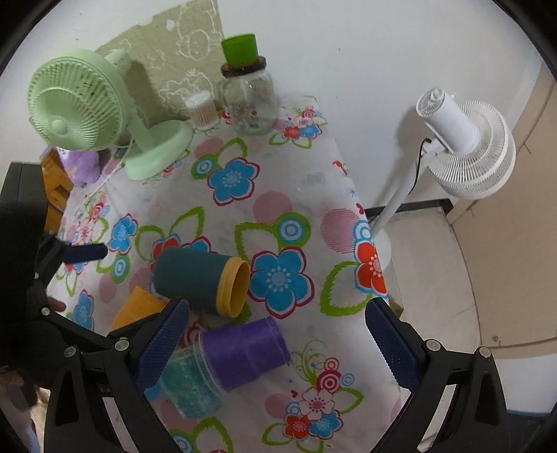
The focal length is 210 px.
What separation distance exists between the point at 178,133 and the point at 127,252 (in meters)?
0.257

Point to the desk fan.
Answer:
(80,104)

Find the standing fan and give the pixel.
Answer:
(467, 146)

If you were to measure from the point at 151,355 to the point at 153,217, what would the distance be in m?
0.305

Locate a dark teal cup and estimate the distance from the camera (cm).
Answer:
[194,278], 20.9 cm

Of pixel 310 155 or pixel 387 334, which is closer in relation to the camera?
pixel 387 334

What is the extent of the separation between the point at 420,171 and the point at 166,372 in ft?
2.167

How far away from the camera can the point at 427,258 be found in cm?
93.4

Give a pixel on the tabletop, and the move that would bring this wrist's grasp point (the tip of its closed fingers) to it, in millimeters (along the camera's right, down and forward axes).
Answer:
(306, 194), offset (41, -98, 168)

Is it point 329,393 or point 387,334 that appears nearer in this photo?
point 387,334

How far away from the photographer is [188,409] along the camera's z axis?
0.504 ft

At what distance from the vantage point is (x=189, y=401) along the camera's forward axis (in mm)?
155

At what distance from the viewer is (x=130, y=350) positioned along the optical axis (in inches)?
2.37

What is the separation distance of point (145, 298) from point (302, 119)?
40.0 centimetres

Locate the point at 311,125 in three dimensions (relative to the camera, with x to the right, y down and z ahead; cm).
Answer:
(6.5, -21.2, 36.1)

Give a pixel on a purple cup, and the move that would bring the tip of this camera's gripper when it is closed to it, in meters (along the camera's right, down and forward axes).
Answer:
[243, 352], offset (-0.030, 0.064, 0.039)

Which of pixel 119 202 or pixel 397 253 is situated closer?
pixel 119 202

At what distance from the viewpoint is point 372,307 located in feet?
0.336

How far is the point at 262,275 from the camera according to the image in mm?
257

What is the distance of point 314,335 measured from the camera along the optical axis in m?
0.222

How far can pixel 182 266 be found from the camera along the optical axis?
21.7cm

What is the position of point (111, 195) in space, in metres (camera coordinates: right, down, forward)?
(-0.360, -0.093, 0.360)
